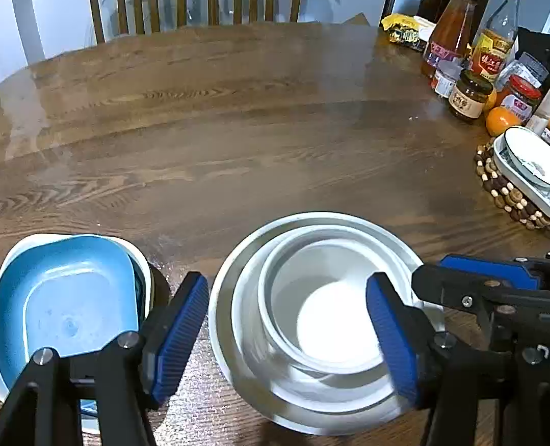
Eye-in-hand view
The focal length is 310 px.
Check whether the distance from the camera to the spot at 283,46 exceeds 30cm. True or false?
True.
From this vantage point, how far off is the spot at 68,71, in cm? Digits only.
43
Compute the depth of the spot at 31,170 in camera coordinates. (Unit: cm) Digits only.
29
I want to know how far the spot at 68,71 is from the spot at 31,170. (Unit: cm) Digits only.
27
